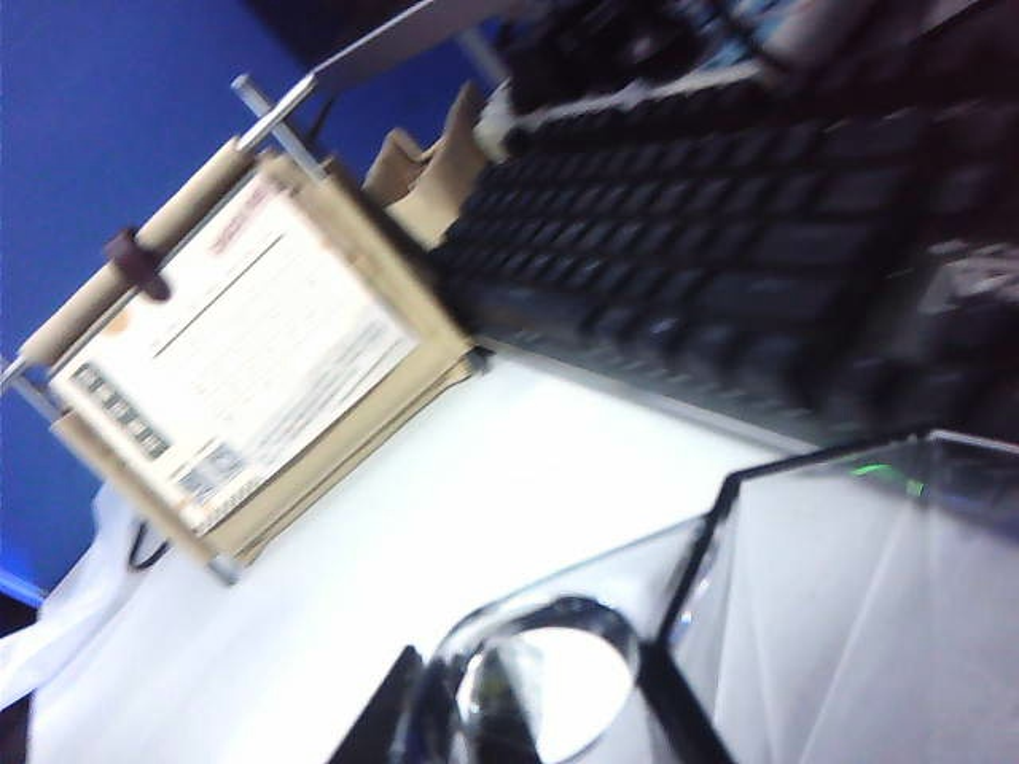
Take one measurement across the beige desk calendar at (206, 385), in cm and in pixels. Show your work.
Actual size ≈ 20.3 cm
Edge pixels: (115, 485), (372, 207)
Apparent size = √((372 − 115)² + (485 − 207)²) = 379 px
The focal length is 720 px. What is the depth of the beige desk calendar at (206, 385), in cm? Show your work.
Distance = focal length × actual size ÷ apparent size = 720 × 20.3 ÷ 379 = 38.6 cm
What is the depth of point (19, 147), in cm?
50.7
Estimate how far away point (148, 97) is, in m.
0.54
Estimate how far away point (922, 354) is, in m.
0.18
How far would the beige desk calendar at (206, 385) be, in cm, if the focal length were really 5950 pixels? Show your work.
Distance = focal length × actual size ÷ apparent size = 5950 × 20.3 ÷ 379 = 318.7 cm
